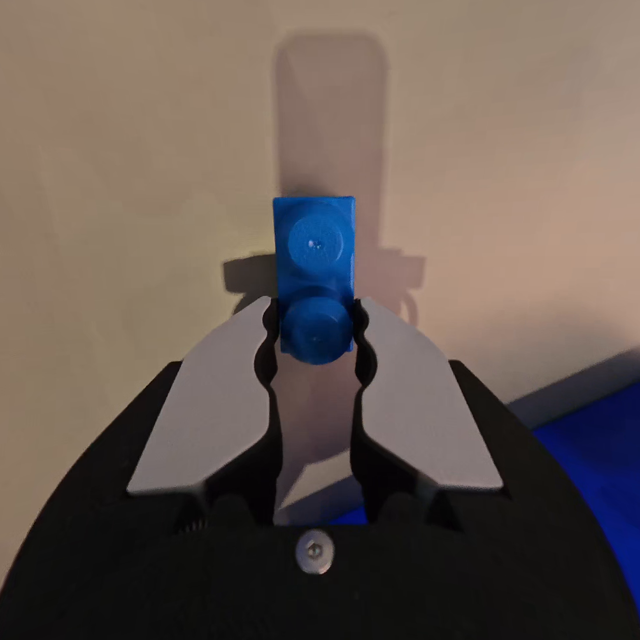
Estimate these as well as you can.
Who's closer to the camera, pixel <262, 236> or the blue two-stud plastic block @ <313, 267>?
the blue two-stud plastic block @ <313, 267>
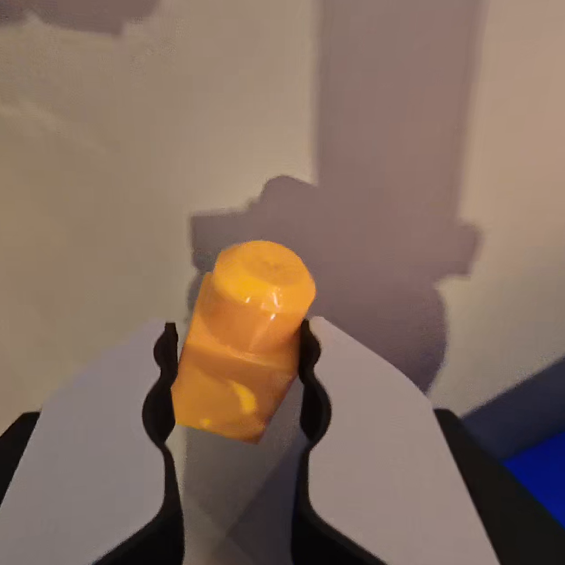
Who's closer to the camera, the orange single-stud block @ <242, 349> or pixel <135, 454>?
pixel <135, 454>
